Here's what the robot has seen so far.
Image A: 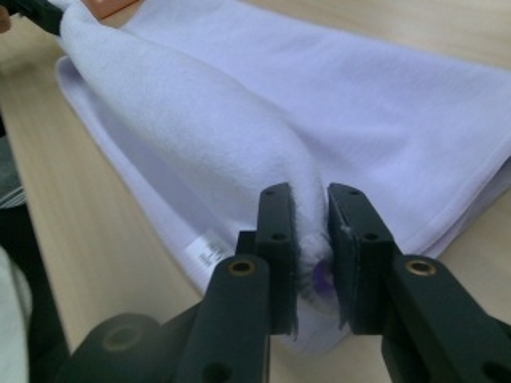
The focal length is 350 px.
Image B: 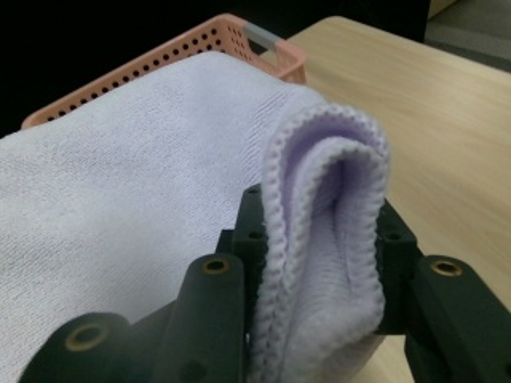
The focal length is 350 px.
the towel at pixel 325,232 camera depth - 88 mm
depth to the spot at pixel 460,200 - 276 mm
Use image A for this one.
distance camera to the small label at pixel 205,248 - 179 mm
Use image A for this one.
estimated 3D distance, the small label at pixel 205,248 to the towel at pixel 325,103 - 116 mm
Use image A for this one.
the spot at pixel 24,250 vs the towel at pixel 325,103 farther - the spot at pixel 24,250
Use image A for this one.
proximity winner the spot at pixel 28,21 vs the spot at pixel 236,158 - the spot at pixel 236,158
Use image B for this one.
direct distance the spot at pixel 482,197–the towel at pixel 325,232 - 248 mm
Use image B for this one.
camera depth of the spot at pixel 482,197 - 271 mm
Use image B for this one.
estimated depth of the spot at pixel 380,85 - 406 mm
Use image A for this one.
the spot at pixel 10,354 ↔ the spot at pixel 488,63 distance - 356 mm
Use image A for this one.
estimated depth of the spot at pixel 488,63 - 216 mm
